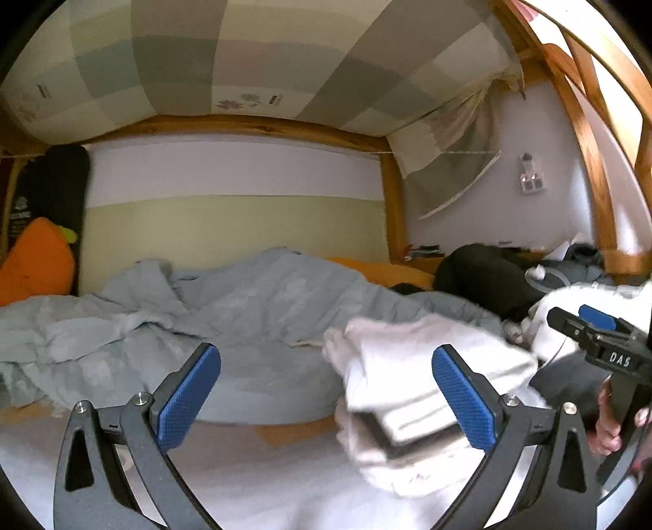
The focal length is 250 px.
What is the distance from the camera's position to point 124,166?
2.283 ft

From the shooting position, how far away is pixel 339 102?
764 mm

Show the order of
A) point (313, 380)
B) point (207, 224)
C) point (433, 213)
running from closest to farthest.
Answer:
point (313, 380) → point (207, 224) → point (433, 213)

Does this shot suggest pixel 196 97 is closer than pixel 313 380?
No

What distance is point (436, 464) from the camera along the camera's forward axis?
0.633 feet

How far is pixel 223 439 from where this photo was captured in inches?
11.65

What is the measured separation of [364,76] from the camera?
1.940ft

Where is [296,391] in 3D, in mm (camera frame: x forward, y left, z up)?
(375, 45, -194)

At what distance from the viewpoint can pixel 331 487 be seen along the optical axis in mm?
209

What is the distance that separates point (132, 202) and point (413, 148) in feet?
3.993

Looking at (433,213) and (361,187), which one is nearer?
(433,213)

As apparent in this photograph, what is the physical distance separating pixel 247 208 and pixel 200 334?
0.589m

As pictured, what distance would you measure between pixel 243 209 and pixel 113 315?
0.642 m

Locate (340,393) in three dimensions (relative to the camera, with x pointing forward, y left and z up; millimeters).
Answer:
(385, -26, -202)

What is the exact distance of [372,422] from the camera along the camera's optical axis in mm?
259

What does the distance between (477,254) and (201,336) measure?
0.731 meters

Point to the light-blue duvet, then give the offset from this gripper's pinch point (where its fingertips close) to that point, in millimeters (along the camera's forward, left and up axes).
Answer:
[244,309], offset (515, 215, -64)

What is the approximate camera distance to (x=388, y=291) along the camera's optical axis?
2.022 ft
